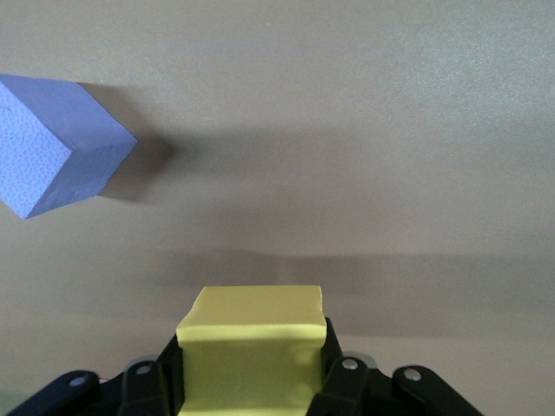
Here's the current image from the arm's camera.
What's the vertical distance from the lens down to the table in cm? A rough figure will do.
About 22 centimetres
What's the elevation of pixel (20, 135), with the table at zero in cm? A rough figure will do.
About 6 centimetres
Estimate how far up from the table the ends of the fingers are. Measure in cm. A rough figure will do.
About 8 centimetres
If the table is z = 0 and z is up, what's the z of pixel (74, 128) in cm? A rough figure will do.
About 4 centimetres
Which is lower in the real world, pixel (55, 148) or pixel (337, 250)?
Pixel (337, 250)
